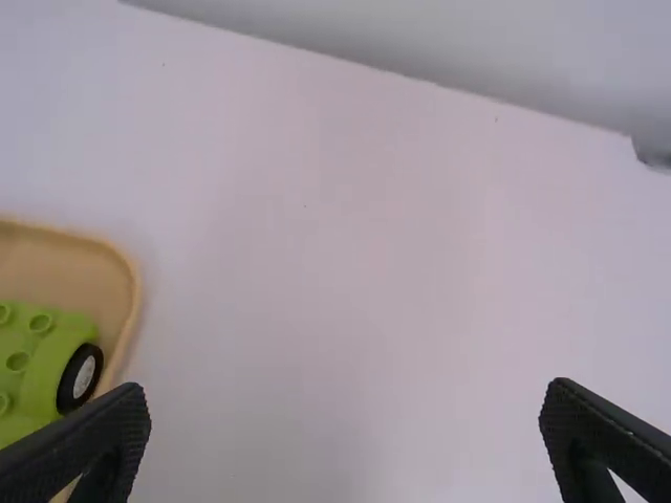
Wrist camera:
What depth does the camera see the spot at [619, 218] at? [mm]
I'd estimate 294 mm.
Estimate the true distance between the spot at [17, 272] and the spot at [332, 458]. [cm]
Looks like 17.4 cm.
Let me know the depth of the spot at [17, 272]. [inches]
The depth is 7.6 in.
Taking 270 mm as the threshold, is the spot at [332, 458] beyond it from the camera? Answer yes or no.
no
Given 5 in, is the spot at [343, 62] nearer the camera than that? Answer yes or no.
no
